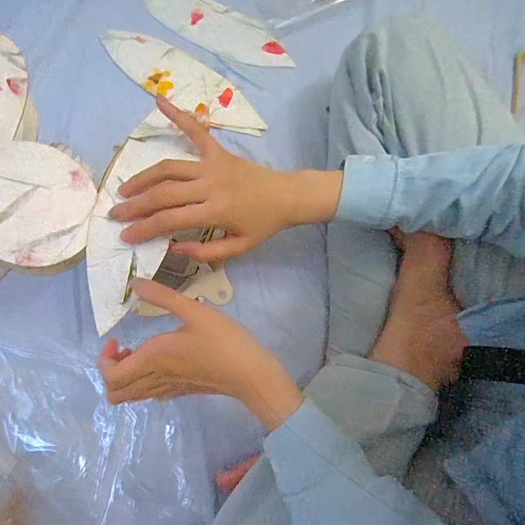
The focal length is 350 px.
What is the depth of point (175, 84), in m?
0.516
